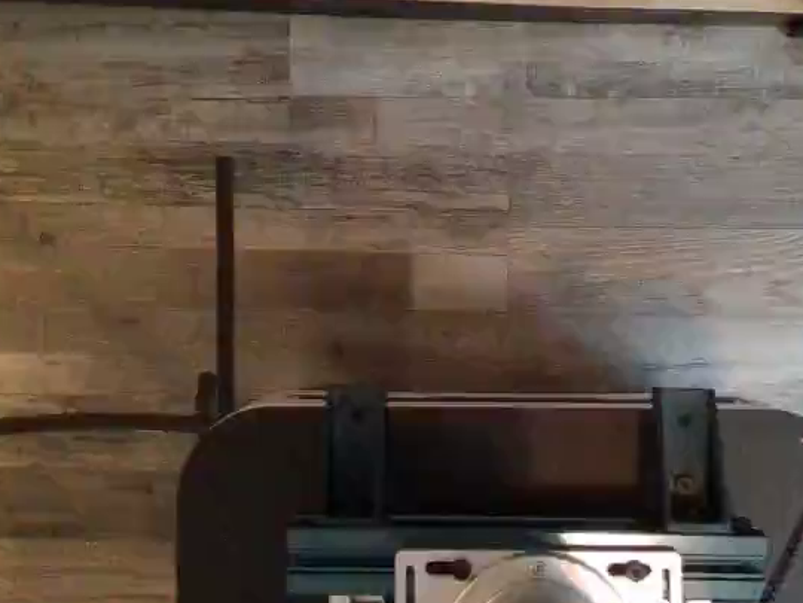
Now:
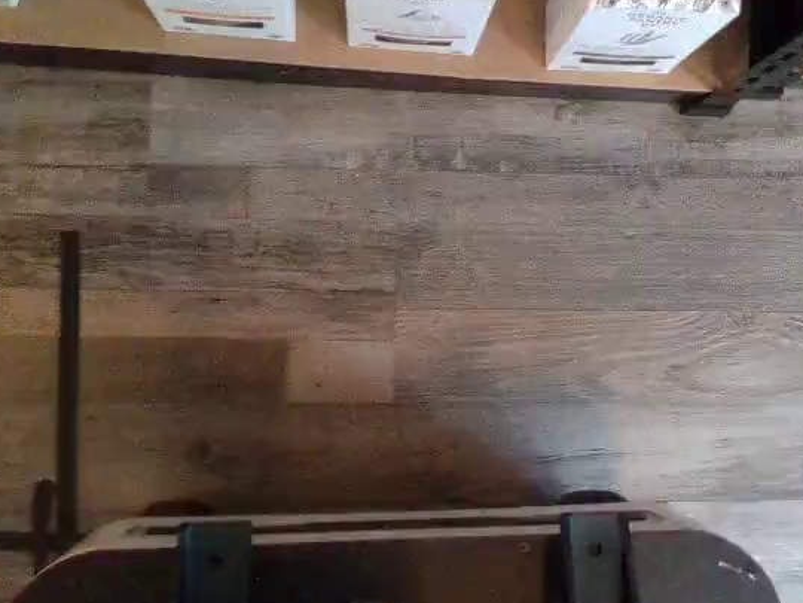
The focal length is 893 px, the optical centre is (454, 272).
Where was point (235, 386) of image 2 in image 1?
[366, 294]
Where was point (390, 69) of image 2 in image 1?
[504, 1]
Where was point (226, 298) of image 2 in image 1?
[357, 216]
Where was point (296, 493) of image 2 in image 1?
[420, 390]
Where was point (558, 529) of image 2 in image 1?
[651, 405]
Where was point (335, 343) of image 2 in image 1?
[453, 257]
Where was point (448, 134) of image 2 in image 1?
[559, 62]
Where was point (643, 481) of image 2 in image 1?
[743, 388]
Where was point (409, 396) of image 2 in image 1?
[520, 306]
